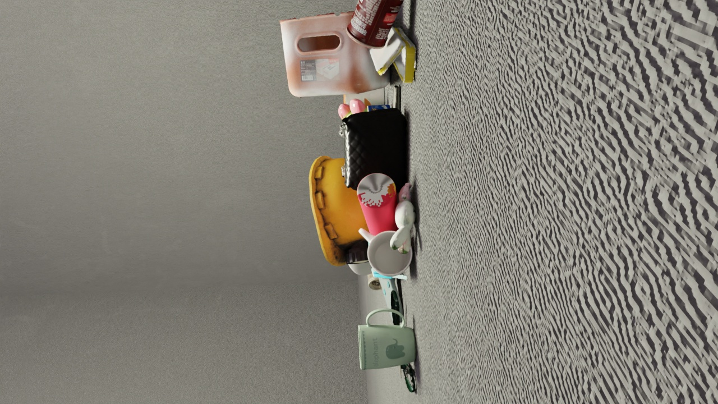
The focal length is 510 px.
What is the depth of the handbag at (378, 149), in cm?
99.4
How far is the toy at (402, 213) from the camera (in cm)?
88.9
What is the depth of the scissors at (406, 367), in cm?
106.5
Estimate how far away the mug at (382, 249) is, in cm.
96.7
